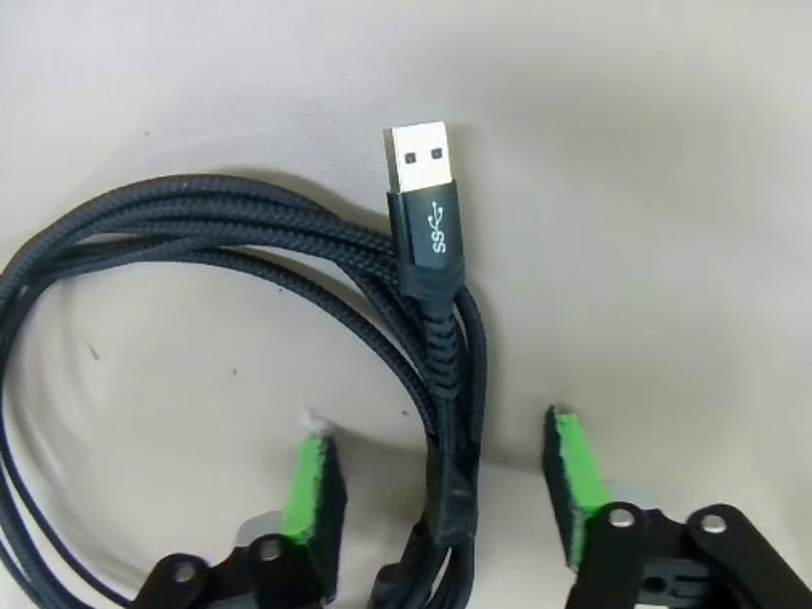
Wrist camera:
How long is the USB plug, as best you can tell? 3.6 centimetres
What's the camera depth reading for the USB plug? 10.6 centimetres
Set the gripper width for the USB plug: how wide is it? 1.3 centimetres
